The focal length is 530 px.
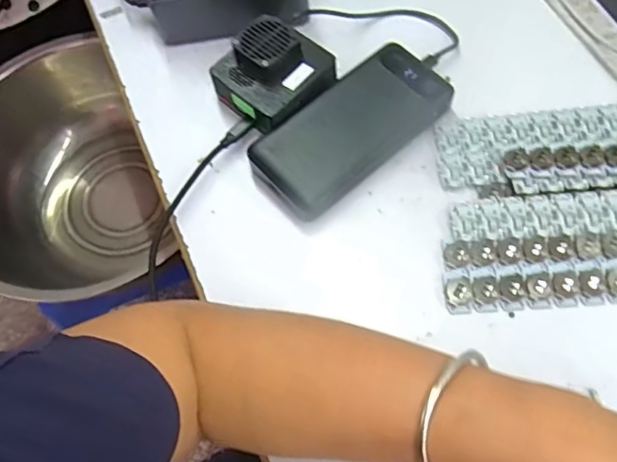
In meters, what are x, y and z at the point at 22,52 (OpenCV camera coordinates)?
(-0.398, -0.249, 0.762)

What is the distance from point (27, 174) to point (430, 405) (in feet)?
2.387

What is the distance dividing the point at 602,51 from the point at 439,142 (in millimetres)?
175

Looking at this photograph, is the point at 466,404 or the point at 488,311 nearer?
the point at 466,404

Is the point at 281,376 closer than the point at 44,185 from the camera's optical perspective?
Yes

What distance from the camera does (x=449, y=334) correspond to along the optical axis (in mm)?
352

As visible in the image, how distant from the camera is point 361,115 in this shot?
41.2 centimetres

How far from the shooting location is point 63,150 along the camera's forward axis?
787 millimetres

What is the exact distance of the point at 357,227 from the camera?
393 mm

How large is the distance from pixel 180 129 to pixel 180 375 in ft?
0.827

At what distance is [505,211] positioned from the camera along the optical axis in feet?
1.243

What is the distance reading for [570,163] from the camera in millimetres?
381

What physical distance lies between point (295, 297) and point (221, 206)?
90mm

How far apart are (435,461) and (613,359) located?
19.0 cm

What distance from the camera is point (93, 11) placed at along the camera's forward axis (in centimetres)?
50.9

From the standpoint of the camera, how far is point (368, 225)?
1.289 ft

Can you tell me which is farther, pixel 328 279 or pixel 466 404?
pixel 328 279

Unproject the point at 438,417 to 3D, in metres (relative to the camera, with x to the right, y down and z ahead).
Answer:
(0.055, 0.079, 0.222)

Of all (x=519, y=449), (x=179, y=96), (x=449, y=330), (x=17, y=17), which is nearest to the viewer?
(x=519, y=449)

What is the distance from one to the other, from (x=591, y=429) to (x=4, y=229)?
752 millimetres

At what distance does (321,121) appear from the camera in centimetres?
41.1

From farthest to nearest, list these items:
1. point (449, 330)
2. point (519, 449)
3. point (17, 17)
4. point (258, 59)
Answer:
point (17, 17) → point (258, 59) → point (449, 330) → point (519, 449)

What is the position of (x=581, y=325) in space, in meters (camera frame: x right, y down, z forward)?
(0.183, 0.063, 0.349)
